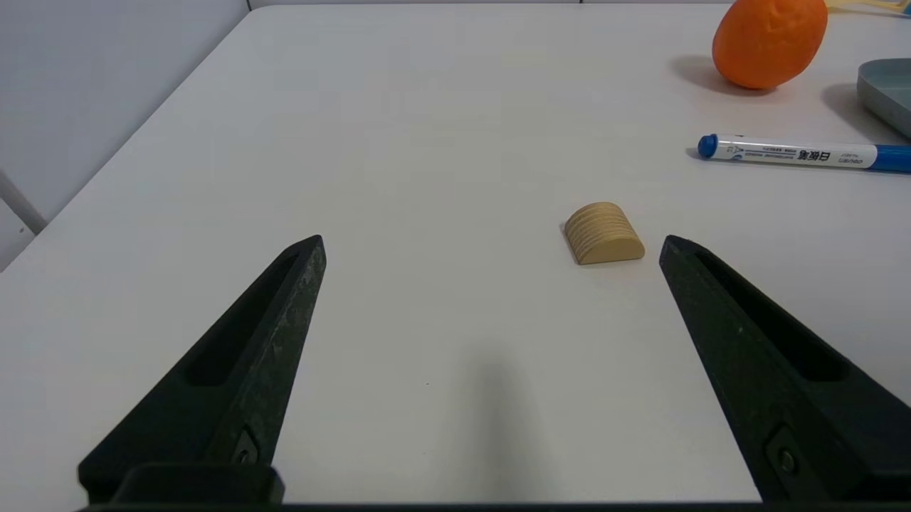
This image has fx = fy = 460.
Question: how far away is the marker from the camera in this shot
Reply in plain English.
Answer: Maybe 29.4 centimetres.

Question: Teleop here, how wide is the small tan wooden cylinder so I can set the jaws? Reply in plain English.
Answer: I'd estimate 3.4 centimetres.

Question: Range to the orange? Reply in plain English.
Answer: Close to 34.0 centimetres.

